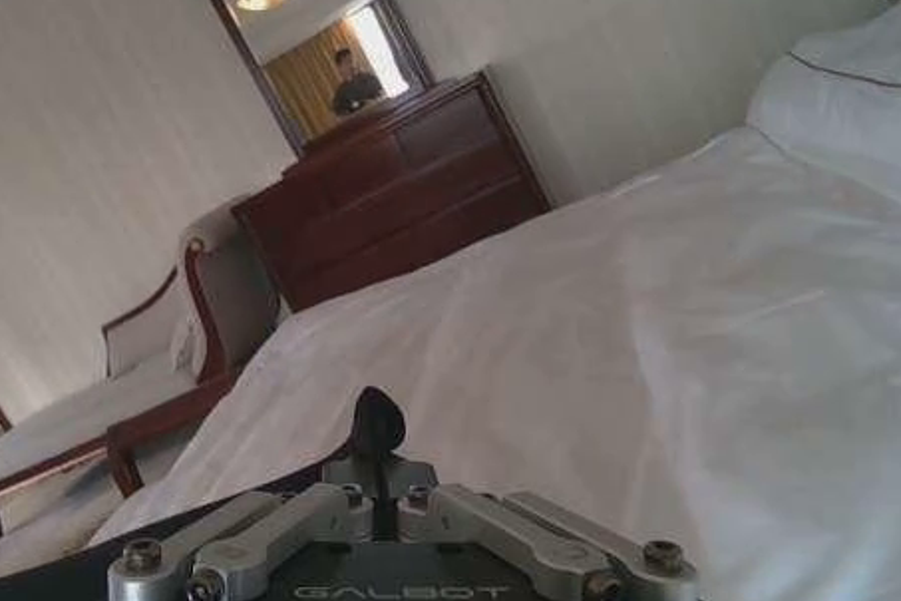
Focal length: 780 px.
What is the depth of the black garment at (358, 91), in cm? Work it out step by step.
True span ≈ 22.7 cm
Edge pixels: (332, 105), (378, 81)
Apparent span = sqrt((378 - 332)^2 + (105 - 81)^2) = 52 px
Distance from the camera = focal length * true span / apparent span = 780 * 22.7 / 52 = 340.5 cm
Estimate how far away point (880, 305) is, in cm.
61.9
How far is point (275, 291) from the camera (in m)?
3.604
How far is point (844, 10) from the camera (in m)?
2.934
